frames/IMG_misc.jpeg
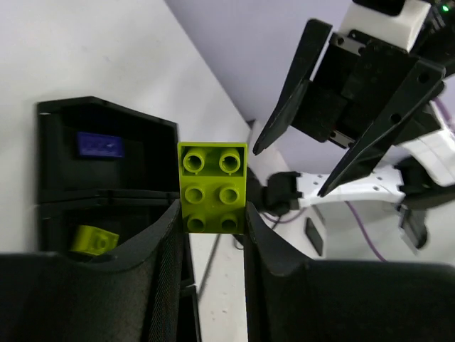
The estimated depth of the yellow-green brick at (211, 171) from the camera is 131 millimeters.
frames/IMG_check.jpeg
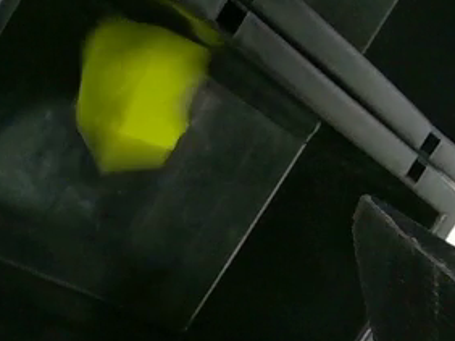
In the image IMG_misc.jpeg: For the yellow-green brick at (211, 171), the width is 31 millimeters.
